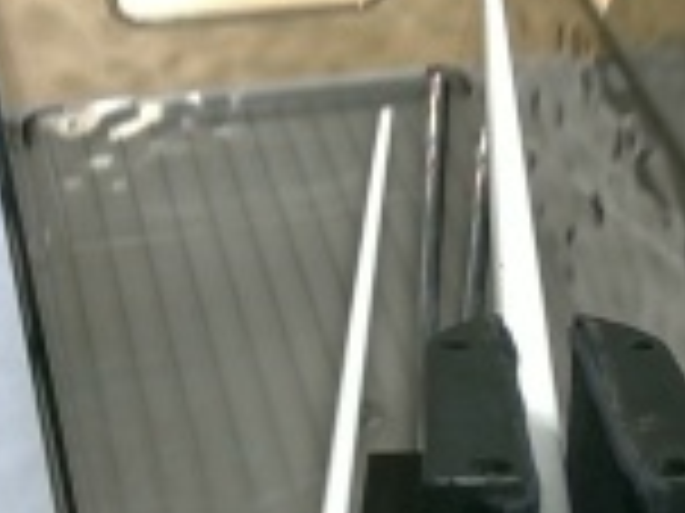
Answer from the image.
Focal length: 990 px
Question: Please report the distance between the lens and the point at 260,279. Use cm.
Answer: 29.2 centimetres

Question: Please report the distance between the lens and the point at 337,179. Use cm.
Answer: 31.9 centimetres

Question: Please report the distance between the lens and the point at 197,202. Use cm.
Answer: 30.7 centimetres

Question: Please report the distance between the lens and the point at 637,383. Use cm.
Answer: 8.6 centimetres

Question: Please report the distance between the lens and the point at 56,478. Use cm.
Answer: 16.6 centimetres

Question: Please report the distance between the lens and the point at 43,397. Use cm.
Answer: 17.8 centimetres

